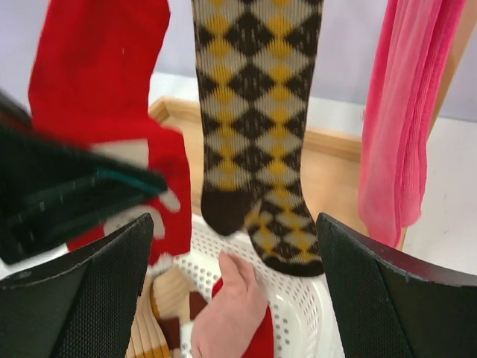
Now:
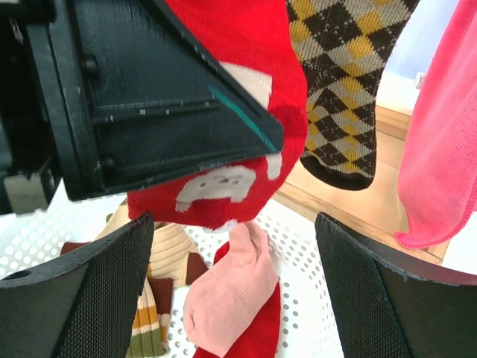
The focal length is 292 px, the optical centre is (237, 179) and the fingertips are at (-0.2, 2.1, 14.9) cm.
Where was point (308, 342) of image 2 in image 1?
[300, 356]
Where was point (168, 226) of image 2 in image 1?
[168, 271]
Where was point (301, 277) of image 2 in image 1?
[287, 298]
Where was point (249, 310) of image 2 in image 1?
[245, 335]
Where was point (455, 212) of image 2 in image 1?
[392, 228]
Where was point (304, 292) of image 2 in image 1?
[291, 312]
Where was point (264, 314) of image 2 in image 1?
[258, 336]
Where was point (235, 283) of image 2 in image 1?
[231, 312]
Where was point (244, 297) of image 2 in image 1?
[240, 323]
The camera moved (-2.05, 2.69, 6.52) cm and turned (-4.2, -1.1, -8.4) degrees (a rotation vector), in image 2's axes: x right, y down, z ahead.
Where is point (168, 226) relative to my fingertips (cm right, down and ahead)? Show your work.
In image 1: (168, 271)
Lens distortion: small, but there's too little parallax to triangulate reliably
Depth ≈ 33.7 cm
Right of the camera = (x − centre x) × depth ÷ focal length = (168 − 237) × 33.7 ÷ 292 = -8.0 cm
Down from the camera = (y − centre y) × depth ÷ focal length = (226 − 179) × 33.7 ÷ 292 = 5.4 cm
From the fingertips = (right, down, depth) − fingertips = (-8.0, 5.4, 33.7) − (-0.2, 2.1, 14.9) = (-7.8, 3.3, 18.8) cm
Between the fingers? no
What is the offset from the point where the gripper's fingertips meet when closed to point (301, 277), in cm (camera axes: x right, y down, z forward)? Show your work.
In image 1: (287, 298)
Lens distortion: small
With the camera's turn undone = (287, 298) rotated by (4.2, 1.1, 8.4) degrees = (275, 280)
Shift in x = 275 − 301 = -26 px
Pixels from centre = 275 − 237 = 38 px
Depth = (focal length × move right − pixels from centre × move ahead) ÷ shift = (292 × (-2.05) − 38 × 6.52) ÷ (-26) = (-598.6 − 247.76) ÷ (-26) = -846.36 ÷ (-26) = 32.6 cm
Right of the camera = (x − centre x) × depth ÷ focal length = (301 − 237) × 32.6 ÷ 292 = 7.1 cm
Down from the camera = (y − centre y) × depth ÷ focal length = (277 − 179) × 32.6 ÷ 292 = 10.9 cm
From the fingertips = (right, down, depth) − fingertips = (7.1, 10.9, 32.6) − (-0.2, 2.1, 14.9) = (7.3, 8.8, 17.7) cm
Between the fingers? no
